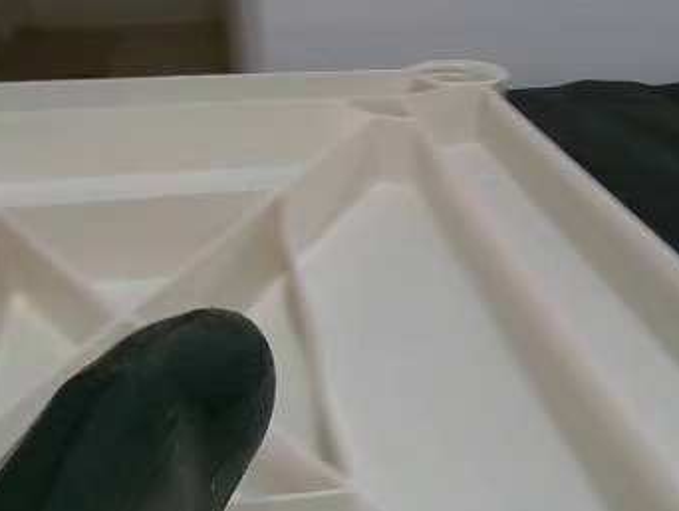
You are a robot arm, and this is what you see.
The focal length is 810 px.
1. Pixel column 594, row 464 from pixel column 507, row 438, distance, in cm?
A string stretched from pixel column 594, row 464 to pixel column 507, row 438 would measure 2.5 centimeters.
2. Pixel column 173, row 462 from pixel column 477, row 195, distance, in cm?
A string stretched from pixel column 173, row 462 to pixel column 477, row 195 would measure 29.2 centimeters.
3. Pixel column 616, row 480 from pixel column 396, row 114, distance, in cm?
A string stretched from pixel column 616, row 480 to pixel column 396, row 114 would measure 26.9 centimeters.
